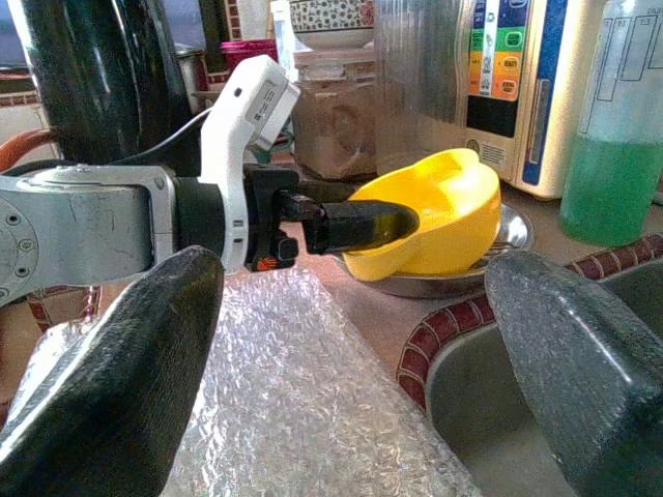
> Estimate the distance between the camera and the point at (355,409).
183 millimeters.
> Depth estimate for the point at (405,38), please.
398 millimeters.
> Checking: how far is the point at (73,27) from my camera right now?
399 millimeters.
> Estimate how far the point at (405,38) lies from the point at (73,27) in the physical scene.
320 millimeters.
